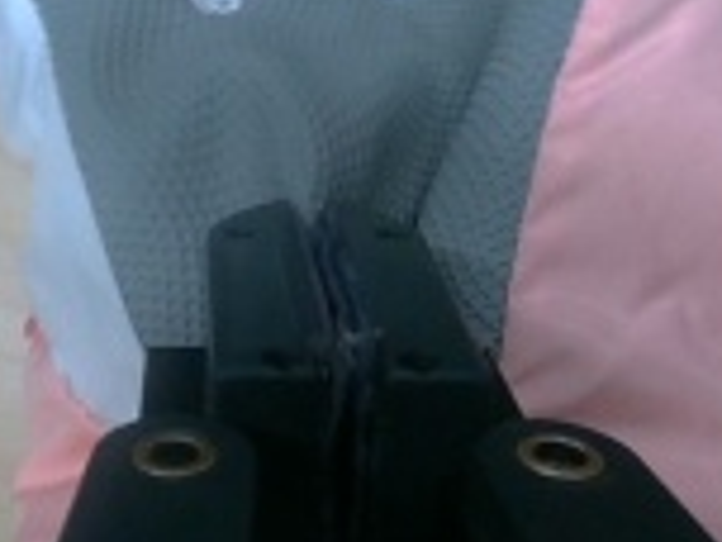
[request] Depth estimate for pixel (330, 416), please.
A) 16.2 centimeters
B) 8.2 centimeters
[reply] B) 8.2 centimeters
[request] Determine the distance from pixel (520, 520) to pixel (330, 416).
A) 2.0 centimeters
B) 4.0 centimeters
C) 7.9 centimeters
[reply] A) 2.0 centimeters
[request] Give me the direct distance from pixel (391, 501) to pixel (458, 406).
[reply] 0.9 centimeters
